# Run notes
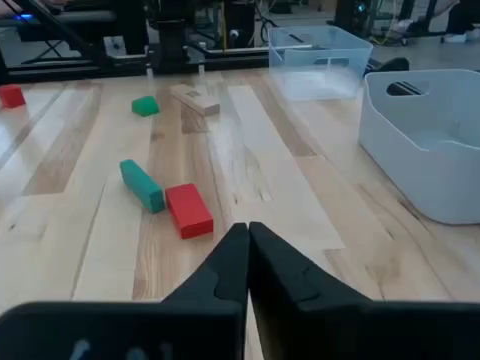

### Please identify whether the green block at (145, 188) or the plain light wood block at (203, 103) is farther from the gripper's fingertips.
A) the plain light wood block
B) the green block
A

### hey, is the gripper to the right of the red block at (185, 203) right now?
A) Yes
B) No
A

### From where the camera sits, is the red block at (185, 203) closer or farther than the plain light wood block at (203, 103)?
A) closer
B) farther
A

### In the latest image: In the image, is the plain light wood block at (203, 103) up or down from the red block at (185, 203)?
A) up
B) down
A

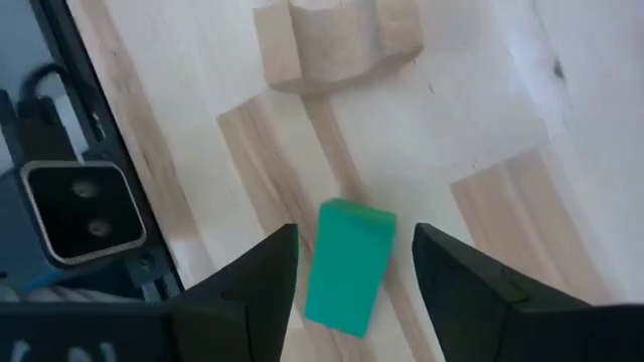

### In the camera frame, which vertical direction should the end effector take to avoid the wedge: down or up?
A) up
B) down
A

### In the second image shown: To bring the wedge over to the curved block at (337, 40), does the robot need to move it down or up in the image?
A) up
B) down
A

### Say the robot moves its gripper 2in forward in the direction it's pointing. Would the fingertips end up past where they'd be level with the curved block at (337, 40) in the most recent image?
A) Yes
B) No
A

